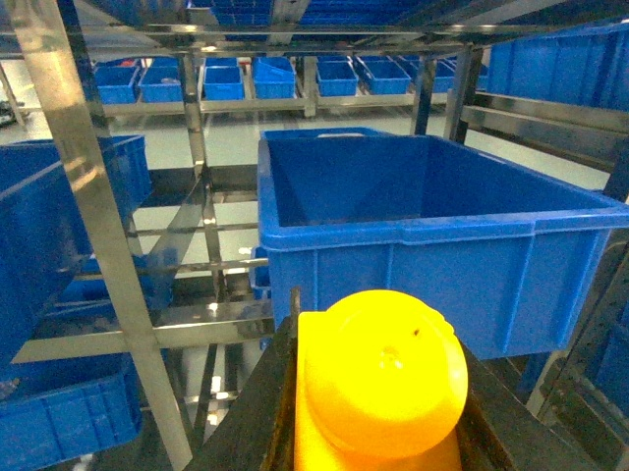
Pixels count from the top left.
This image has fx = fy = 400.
I want to know how far the spot at [308, 403] is from the camera.
a. 44 millimetres
b. 17 millimetres
c. 28 millimetres
d. 71 millimetres
d. 71 millimetres
Is the glossy orange-yellow brick at [378, 377] more in the foreground than the spot at [533, 92]?
a. Yes
b. No
a. Yes
Give me the depth of the spot at [411, 326].
a. 149 millimetres
b. 69 millimetres
c. 219 millimetres
d. 102 millimetres
b. 69 millimetres
Not the pixel distance, the real one: how far is the glossy orange-yellow brick at [378, 377] from the spot at [238, 401]?
a. 24 millimetres
b. 12 millimetres
c. 6 millimetres
a. 24 millimetres
